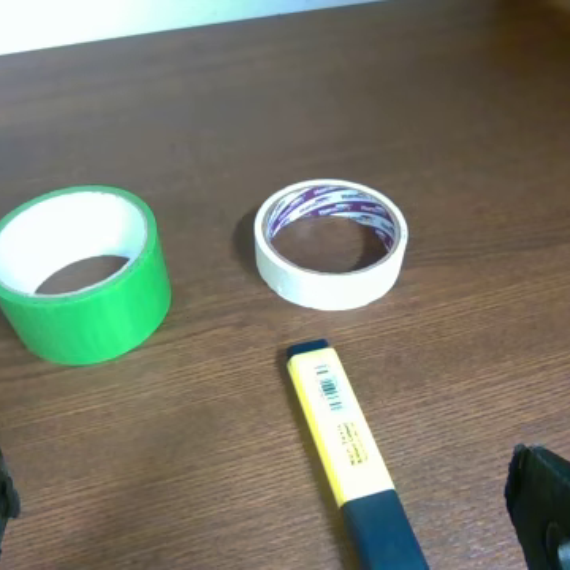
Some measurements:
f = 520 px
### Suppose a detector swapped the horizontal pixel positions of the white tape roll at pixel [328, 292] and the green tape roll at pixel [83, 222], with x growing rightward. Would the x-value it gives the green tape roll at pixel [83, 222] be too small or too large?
too large

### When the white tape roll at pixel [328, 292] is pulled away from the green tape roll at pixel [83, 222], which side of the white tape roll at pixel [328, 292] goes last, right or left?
left

